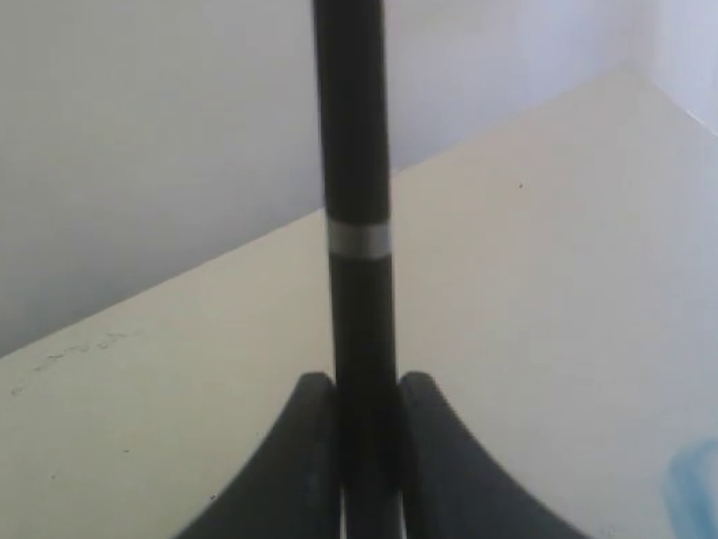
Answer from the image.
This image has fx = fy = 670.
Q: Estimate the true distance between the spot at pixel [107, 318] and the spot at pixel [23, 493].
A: 0.137 meters
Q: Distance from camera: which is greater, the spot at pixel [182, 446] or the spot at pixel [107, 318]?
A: The spot at pixel [107, 318]
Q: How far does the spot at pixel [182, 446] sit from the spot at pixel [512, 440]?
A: 0.203 meters
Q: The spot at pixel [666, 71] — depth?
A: 0.623 meters
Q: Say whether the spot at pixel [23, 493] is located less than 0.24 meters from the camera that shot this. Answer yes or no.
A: No
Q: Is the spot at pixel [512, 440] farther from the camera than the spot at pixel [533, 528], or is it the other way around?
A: The spot at pixel [512, 440]
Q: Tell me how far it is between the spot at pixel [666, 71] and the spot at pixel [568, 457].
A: 0.430 meters
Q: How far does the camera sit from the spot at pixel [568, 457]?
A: 0.348 meters
